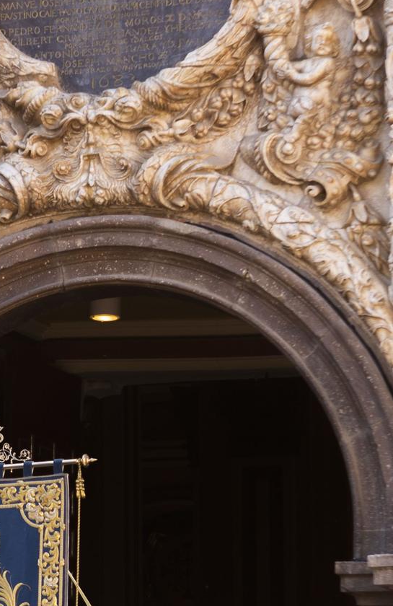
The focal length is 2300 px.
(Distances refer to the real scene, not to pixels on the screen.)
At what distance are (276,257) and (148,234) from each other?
73 centimetres

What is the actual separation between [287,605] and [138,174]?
6901mm

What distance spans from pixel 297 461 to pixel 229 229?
21.9ft

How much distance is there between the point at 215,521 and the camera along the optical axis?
738 inches

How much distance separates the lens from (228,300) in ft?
40.1

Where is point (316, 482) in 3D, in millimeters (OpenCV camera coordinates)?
(974, 1452, 18589)

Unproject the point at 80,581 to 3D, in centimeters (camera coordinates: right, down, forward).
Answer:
(-91, 219, 1804)

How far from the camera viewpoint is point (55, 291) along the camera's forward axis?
12.5 m

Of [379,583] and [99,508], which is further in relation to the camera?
[99,508]

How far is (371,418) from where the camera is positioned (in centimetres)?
1178

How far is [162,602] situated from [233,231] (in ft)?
23.1

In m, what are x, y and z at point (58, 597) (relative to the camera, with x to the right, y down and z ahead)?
(-0.68, 1.45, 11.25)

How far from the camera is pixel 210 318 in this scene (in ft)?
57.7

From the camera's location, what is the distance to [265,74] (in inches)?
485

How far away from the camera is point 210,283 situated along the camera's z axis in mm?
12297

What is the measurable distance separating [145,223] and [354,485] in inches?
72.3

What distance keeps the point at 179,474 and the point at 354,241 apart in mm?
7161

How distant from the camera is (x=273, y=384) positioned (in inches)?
748

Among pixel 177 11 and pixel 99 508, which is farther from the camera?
pixel 99 508

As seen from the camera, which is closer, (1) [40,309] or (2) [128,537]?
(1) [40,309]

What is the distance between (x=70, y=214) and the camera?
12.5 metres
